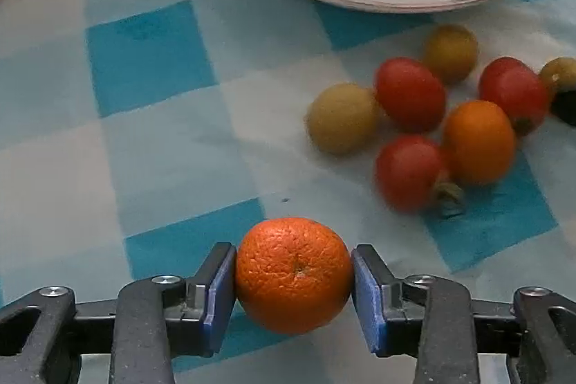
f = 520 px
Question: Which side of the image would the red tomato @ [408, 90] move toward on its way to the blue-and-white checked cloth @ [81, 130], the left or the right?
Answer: left

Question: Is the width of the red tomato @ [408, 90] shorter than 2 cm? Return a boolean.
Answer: false

